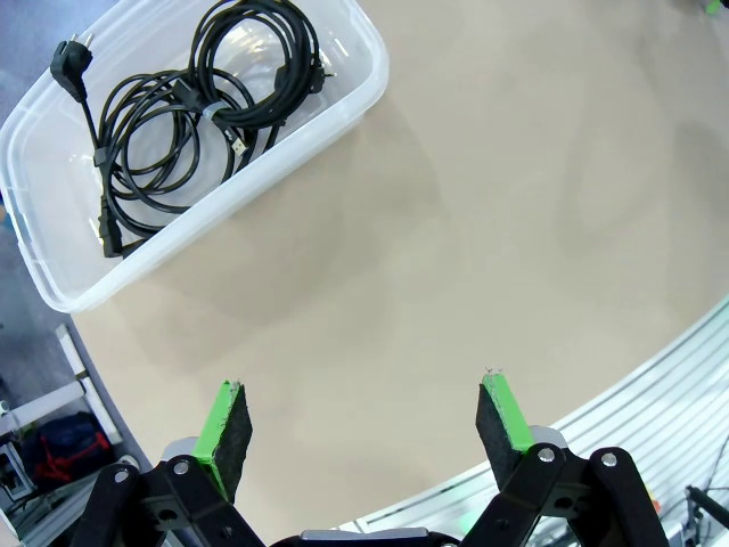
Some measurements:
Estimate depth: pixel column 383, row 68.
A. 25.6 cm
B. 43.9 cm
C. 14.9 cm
A.
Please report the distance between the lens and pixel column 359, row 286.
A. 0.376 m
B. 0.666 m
A.
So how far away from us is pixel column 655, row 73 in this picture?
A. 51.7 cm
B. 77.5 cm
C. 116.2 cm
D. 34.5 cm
D.
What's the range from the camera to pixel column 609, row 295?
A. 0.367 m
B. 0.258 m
A.
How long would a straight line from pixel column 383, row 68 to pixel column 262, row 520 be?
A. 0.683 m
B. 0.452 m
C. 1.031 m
B.
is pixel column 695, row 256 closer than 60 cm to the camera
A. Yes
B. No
A.
